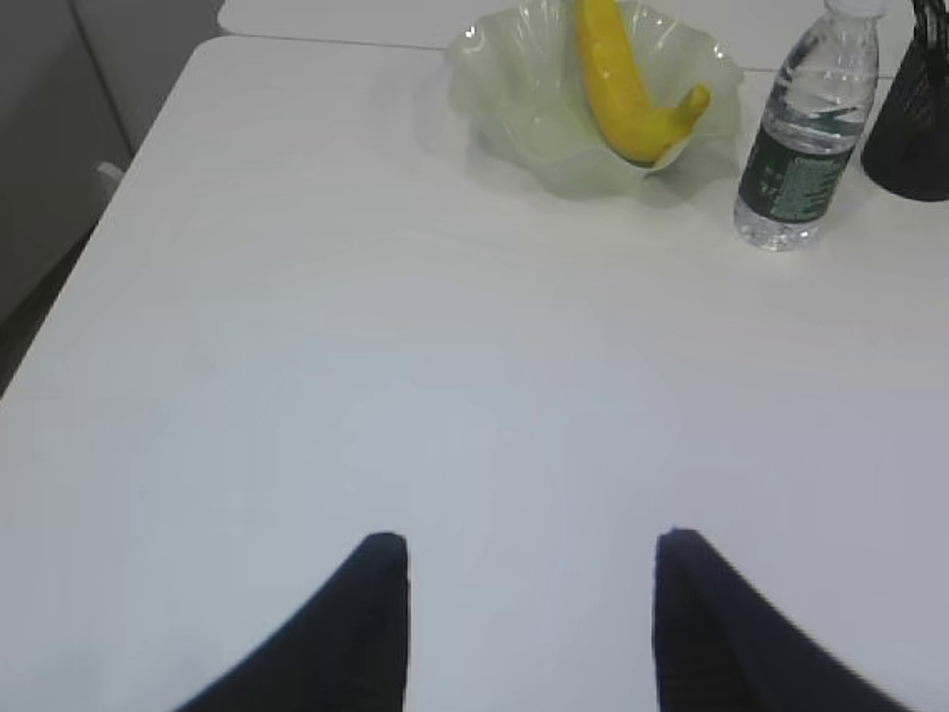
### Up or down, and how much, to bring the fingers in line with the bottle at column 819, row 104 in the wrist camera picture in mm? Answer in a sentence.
Relative to where the jaws point in the wrist view, the bottle at column 819, row 104 is 46 millimeters up.

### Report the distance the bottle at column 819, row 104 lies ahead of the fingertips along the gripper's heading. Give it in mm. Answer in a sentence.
The approach depth from the fingertips to the bottle at column 819, row 104 is about 407 millimeters.

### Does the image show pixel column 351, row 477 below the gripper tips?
No.

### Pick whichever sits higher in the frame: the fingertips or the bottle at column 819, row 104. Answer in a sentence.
In the frame, the bottle at column 819, row 104 appears higher than the fingertips.

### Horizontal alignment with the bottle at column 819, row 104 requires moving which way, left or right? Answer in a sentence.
With respect to the fingers, the bottle at column 819, row 104 is located on the right.

